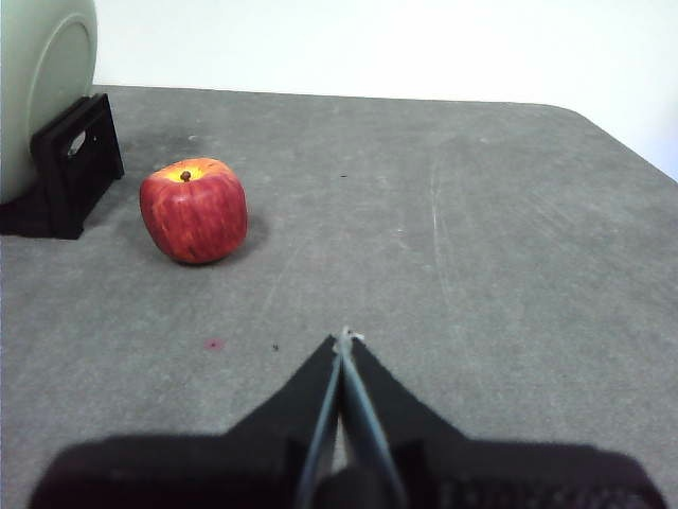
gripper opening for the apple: 6.8 centimetres.
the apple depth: 31.6 centimetres.
